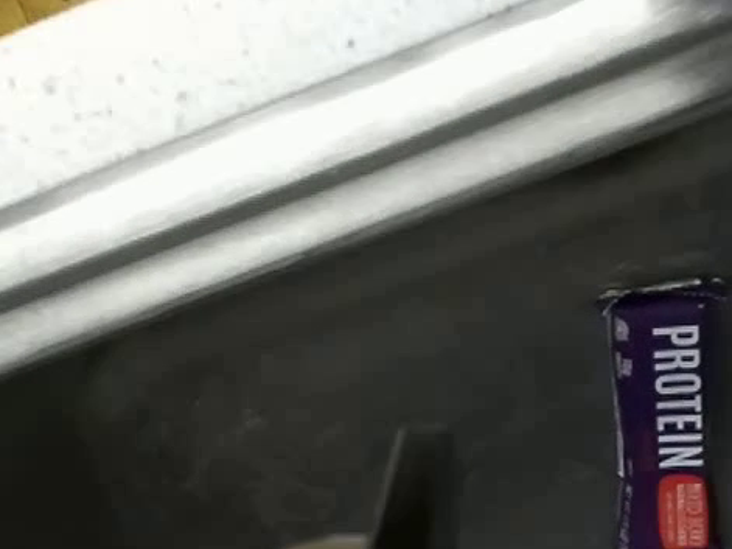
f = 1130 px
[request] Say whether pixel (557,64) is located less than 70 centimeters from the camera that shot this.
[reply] yep
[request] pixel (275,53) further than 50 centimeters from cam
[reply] nope
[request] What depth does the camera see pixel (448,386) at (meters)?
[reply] I'd say 0.449 meters.
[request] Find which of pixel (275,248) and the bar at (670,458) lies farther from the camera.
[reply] I'd go with the bar at (670,458).
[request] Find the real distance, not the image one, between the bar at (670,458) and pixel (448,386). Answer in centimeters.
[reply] 9.2 centimeters or so.
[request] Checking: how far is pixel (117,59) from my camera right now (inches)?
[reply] Pixel (117,59) sits about 12.2 inches away.
